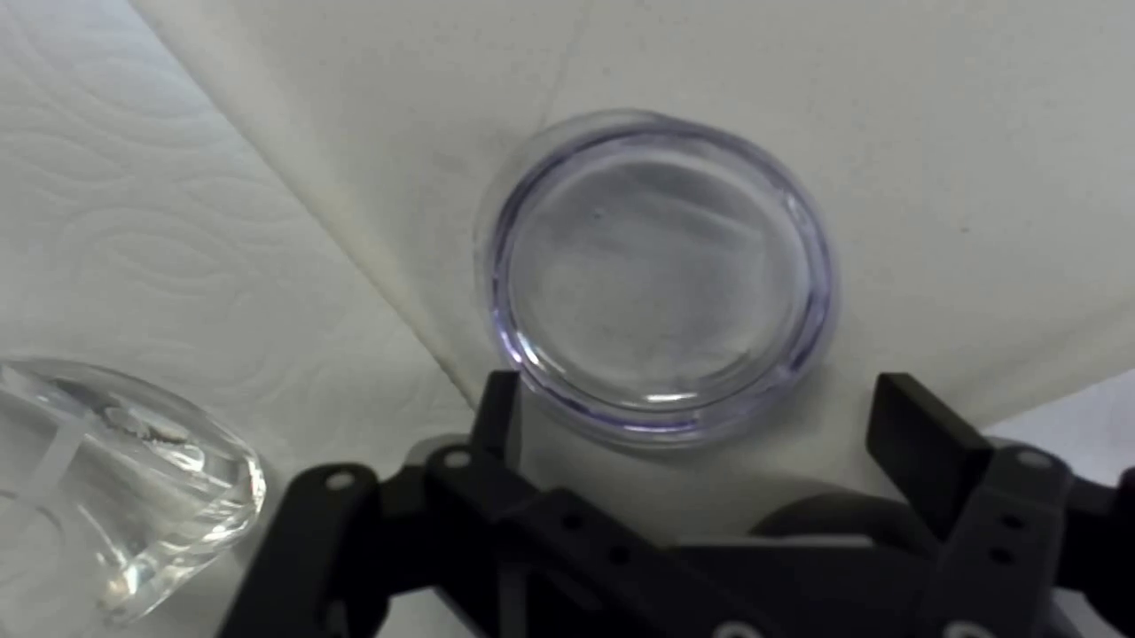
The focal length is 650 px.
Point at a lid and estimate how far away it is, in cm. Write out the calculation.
Position in the image: (660, 274)
Opposite edges: (495, 227), (826, 345)
Apparent span = sqrt((826 - 495)**2 + (345 - 227)**2) = 351 px
Physical span ~ 8.7 cm
Depth = focal length * physical span / apparent span = 650 * 8.7 / 351 = 16.1 cm
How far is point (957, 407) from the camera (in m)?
0.170
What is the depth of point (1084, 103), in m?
0.142
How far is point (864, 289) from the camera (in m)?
0.159
